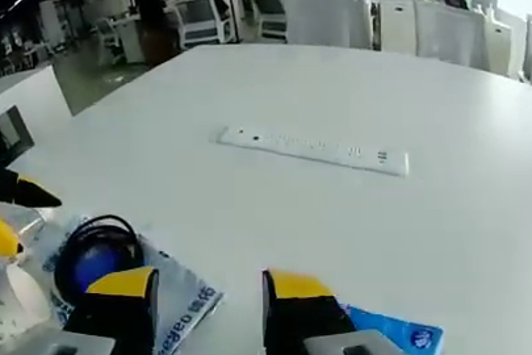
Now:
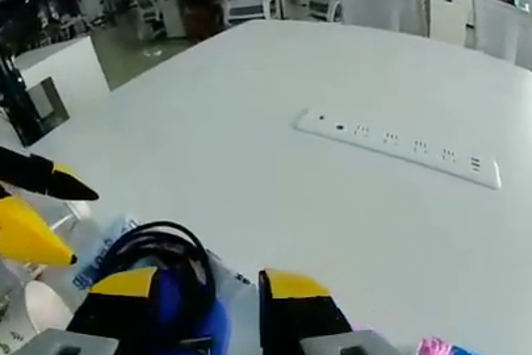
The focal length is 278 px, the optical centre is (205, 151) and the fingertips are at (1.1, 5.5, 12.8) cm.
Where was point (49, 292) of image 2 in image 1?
[24, 275]
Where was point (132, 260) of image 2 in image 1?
[85, 248]
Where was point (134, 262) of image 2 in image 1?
[87, 250]
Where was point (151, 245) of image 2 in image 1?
[99, 235]
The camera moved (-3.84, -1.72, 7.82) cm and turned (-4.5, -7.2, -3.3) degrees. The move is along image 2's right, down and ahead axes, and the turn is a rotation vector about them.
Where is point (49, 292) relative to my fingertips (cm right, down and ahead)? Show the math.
Match in image 1: (24, 275)
Lens distortion: large, but it has little effect on this depth
Corrected for the turn = (24, 275) rotated by (4.5, 7.2, 3.3) degrees = (69, 234)
Shift in y = 234 − 292 = -58 px
Pixels from centre = 234 − 151 = 83 px
Depth = (focal length × move down − pixels from centre × move ahead) ÷ shift = (278 × (-1.72) − 83 × 7.82) ÷ (-58) = (-478.16 − 649.06) ÷ (-58) = -1127.22 ÷ (-58) = 19.4 cm
Right of the camera ≈ -13.8 cm
Down from the camera ≈ 12.5 cm
Offset = (right, down, depth) − fingertips = (-13.8, 12.5, 19.4) − (1.1, 5.5, 12.8) = (-14.9, 7.0, 6.6) cm
Between the fingers? no
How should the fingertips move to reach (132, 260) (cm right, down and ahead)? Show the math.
Match in image 1: (85, 248)
Lens distortion: large, but it has little effect on this depth
Corrected for the turn = (85, 248) rotated by (4.5, 7.2, 3.3) degrees = (122, 215)
Shift in y = 215 − 260 = -45 px
Pixels from centre = 215 − 151 = 64 px
Depth = (focal length × move down − pixels from centre × move ahead) ÷ shift = (278 × (-1.72) − 64 × 7.82) ÷ (-45) = (-478.16 − 500.48) ÷ (-45) = -978.64 ÷ (-45) = 21.7 cm
Right of the camera ≈ -6.2 cm
Down from the camera ≈ 9.3 cm
Offset = (right, down, depth) − fingertips = (-6.2, 9.3, 21.7) − (1.1, 5.5, 12.8) = (-7.3, 3.8, 8.9) cm
Between the fingers? no
